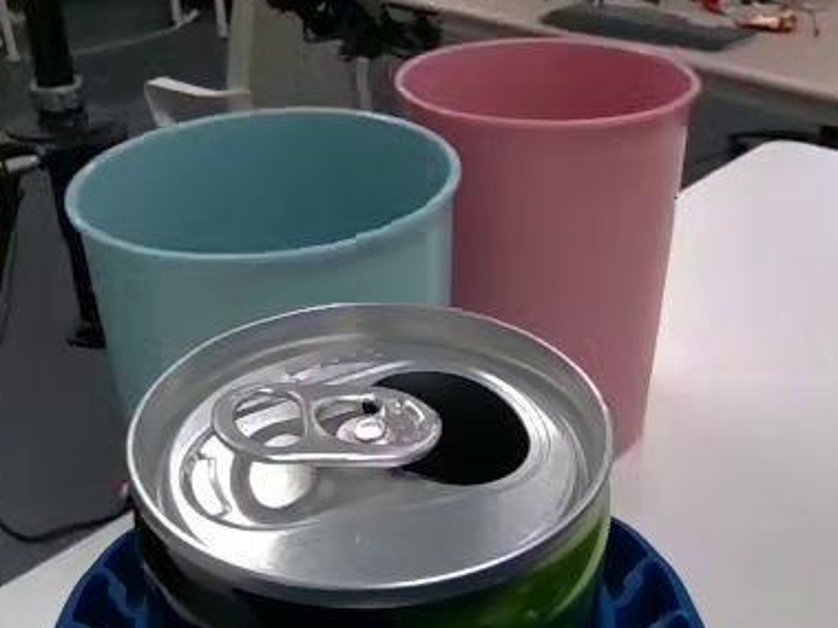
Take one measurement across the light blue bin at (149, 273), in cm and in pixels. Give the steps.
Actual size ≈ 15.4 cm
Edges: (97, 287), (456, 164)
Apparent size = √((456 − 97)² + (287 − 164)²) = 379 px
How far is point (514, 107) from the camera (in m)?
0.559
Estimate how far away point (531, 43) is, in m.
0.548
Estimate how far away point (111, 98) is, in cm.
415.6
